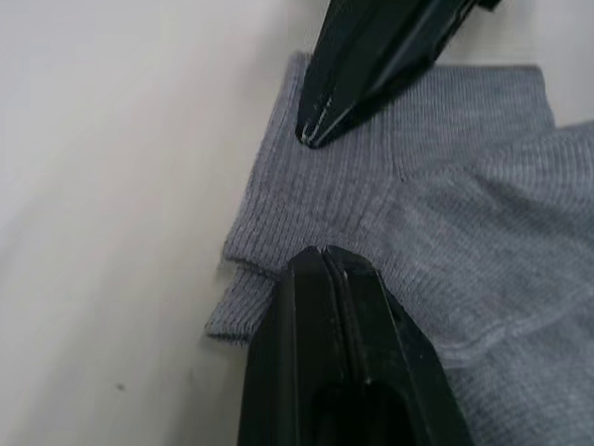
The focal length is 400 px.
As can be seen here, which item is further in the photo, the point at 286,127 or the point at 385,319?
the point at 286,127

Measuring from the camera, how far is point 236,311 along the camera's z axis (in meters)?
0.09

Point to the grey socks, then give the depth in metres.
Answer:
(449,242), 0.098 metres

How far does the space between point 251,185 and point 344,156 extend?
0.090 ft

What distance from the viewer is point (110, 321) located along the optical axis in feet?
0.36

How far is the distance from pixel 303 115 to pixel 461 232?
5.3 centimetres

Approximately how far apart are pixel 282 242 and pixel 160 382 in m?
0.05

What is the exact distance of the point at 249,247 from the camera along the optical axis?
96mm

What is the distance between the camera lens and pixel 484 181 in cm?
10.1

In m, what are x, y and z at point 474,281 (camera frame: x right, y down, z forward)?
(0.041, 0.013, 0.092)

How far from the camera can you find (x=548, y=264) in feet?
0.31

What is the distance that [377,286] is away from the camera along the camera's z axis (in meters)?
0.07

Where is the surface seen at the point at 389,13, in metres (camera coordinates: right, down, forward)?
(0.025, -0.056, 0.105)

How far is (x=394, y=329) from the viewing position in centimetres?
6.5

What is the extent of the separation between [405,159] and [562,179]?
3.9 cm

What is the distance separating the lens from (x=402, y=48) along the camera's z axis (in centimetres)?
10.5

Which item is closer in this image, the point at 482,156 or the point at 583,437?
the point at 583,437

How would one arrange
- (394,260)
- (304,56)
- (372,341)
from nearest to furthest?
1. (372,341)
2. (394,260)
3. (304,56)
